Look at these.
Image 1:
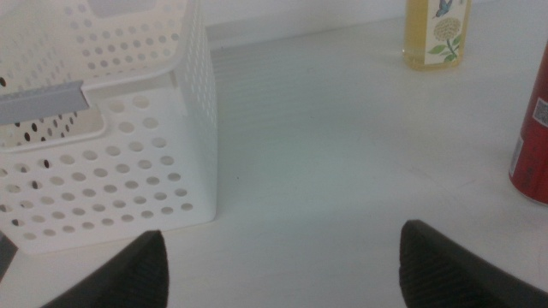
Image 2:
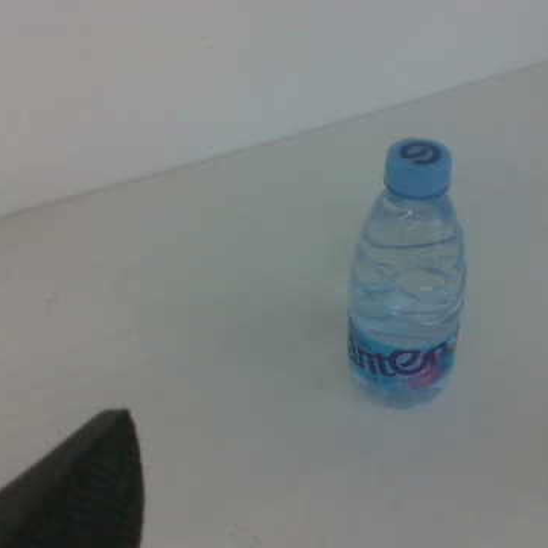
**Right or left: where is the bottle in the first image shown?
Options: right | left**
right

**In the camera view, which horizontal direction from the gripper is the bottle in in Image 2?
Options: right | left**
right

